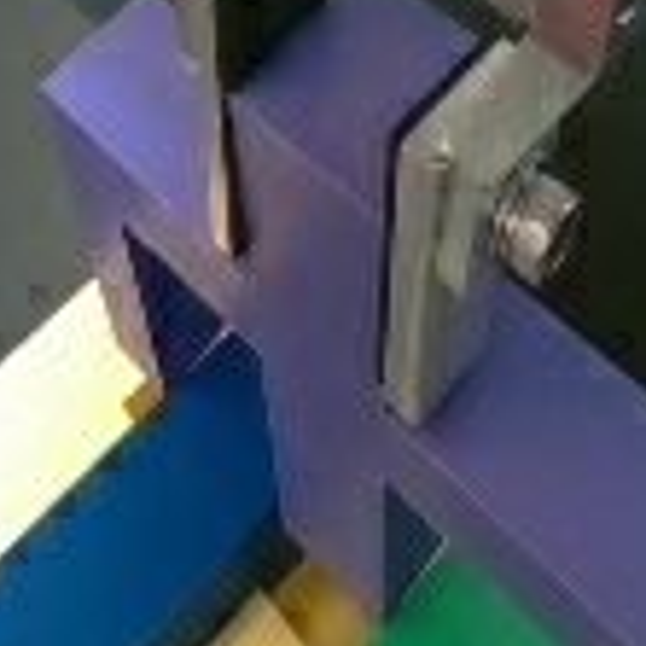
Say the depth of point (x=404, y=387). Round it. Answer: about 14 cm
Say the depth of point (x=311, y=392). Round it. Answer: about 17 cm
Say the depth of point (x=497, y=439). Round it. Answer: about 15 cm
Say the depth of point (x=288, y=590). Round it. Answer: about 25 cm
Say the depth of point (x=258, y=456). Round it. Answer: about 23 cm
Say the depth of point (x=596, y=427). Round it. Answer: about 15 cm
